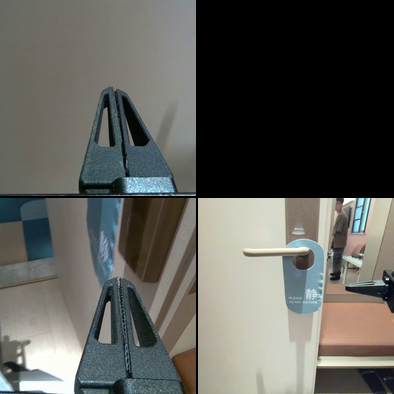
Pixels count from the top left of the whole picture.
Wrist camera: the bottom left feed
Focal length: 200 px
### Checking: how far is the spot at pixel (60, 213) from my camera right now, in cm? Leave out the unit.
71.9

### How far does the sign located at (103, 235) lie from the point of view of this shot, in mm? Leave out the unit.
178

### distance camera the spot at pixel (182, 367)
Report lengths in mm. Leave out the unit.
497

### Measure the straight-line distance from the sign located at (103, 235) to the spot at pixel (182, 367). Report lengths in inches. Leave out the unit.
17.7

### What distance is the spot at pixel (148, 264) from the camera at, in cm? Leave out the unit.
21.2

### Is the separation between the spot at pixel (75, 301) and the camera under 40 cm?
No.

